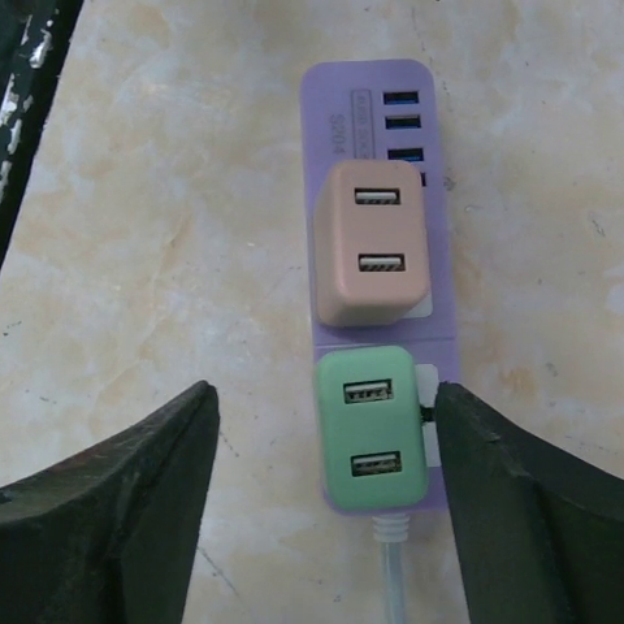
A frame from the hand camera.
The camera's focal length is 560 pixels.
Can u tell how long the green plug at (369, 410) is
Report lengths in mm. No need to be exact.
approx. 39 mm
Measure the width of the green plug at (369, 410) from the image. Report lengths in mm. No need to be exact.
approx. 25 mm
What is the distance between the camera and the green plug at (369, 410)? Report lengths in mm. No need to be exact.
approx. 140 mm
